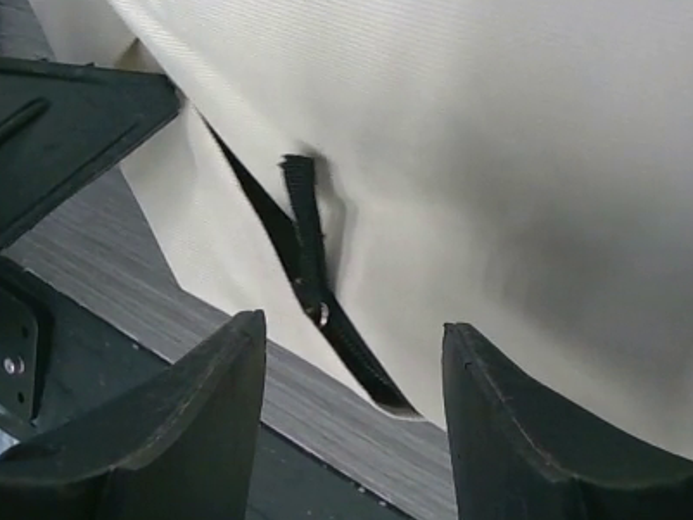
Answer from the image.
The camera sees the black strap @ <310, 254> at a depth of 19 cm.
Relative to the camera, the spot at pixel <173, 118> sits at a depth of 21 cm.
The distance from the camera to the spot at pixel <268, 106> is 17 cm.
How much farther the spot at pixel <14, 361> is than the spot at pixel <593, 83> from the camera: 24 cm.
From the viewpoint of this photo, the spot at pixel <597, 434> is 8 cm away.
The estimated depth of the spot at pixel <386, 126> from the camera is 15 cm.
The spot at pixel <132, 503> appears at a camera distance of 7 cm.
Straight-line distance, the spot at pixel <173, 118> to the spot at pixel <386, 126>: 8 cm.
